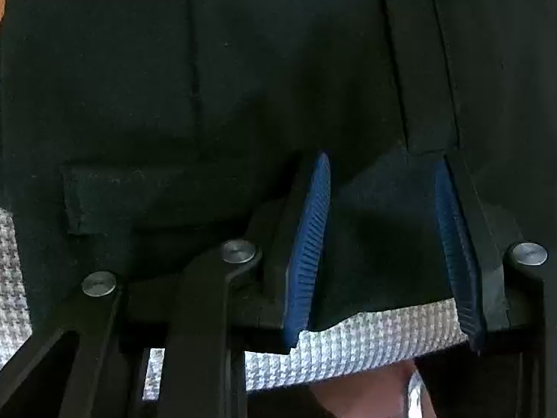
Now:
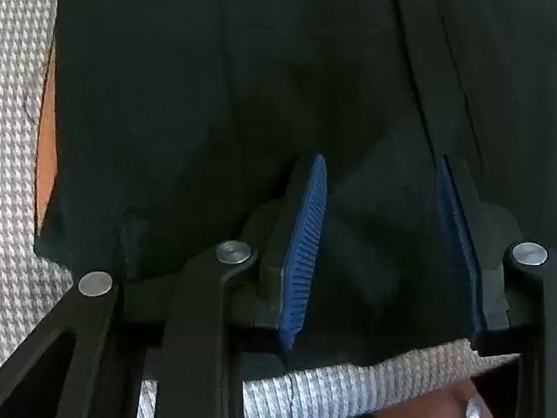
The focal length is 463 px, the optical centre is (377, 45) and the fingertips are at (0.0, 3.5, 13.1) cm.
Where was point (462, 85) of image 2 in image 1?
[444, 42]
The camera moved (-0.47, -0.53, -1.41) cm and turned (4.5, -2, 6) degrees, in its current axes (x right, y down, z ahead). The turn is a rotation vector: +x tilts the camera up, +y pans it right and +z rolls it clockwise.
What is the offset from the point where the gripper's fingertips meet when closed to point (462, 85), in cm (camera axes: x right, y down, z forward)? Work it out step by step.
Same point in image 1: (444, 42)
Lens distortion: small
Corrected for the turn = (444, 42) rotated by (-4.5, 2, -6) degrees = (462, 71)
Parallax in y = 71 - 85 = -14 px
Pixels from centre = 71 - 45 = 26 px
Depth = (focal length * move down - pixels from centre * move ahead) / parallax = (463 * (-0.53) - 26 * (-1.41)) / (-14) = (-245.39 - (-36.66)) / (-14) = -208.73 / (-14) = 14.9 cm
Right of the camera = (x - centre x) * depth / focal length = (462 - 377) * 14.9 / 463 = 2.7 cm
Down from the camera = (y - centre y) * depth / focal length = (85 - 45) * 14.9 / 463 = 1.3 cm
Offset = (right, down, depth) - fingertips = (2.7, 1.3, 14.9) - (0.0, 3.5, 13.1) = (2.7, -2.2, 1.8) cm
Between the fingers? no
